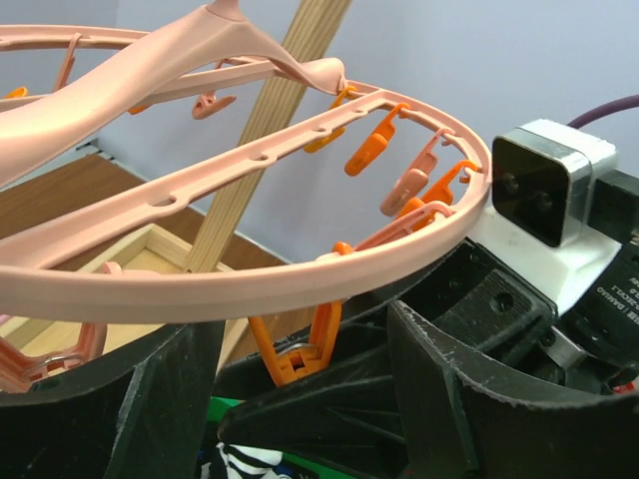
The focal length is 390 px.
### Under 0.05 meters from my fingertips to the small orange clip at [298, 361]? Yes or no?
Yes.

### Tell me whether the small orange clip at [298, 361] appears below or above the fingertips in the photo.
Below.

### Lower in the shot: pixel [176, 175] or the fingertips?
The fingertips.

